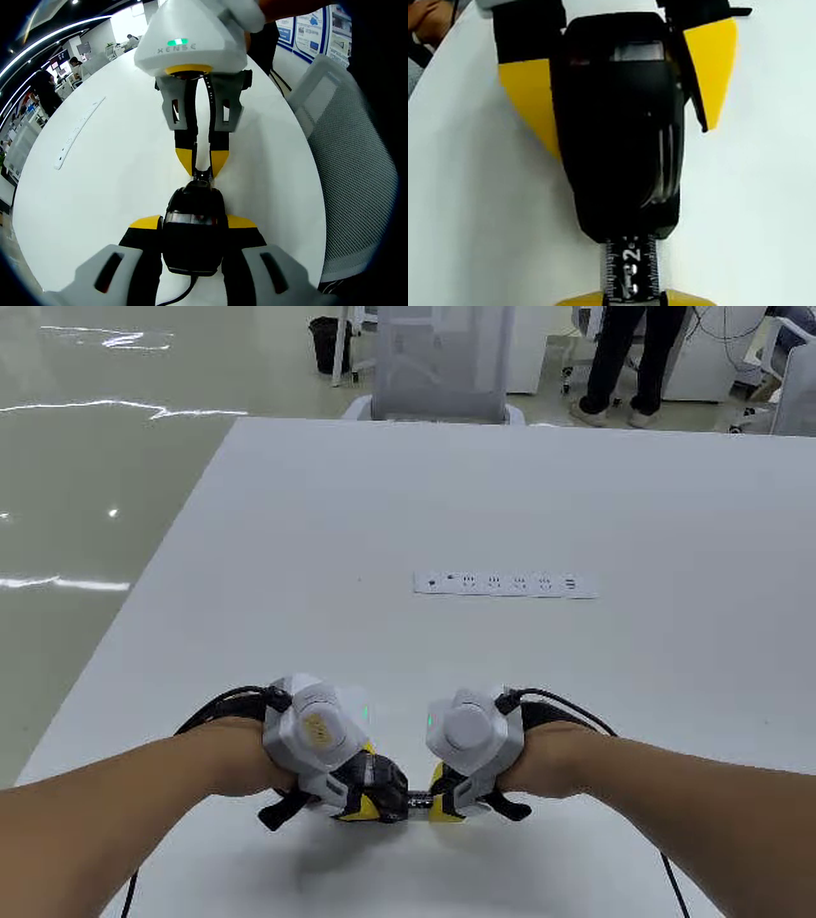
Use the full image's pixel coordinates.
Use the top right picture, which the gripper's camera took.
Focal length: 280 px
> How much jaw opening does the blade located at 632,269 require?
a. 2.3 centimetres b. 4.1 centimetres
a
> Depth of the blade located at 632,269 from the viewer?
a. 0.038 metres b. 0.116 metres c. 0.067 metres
b
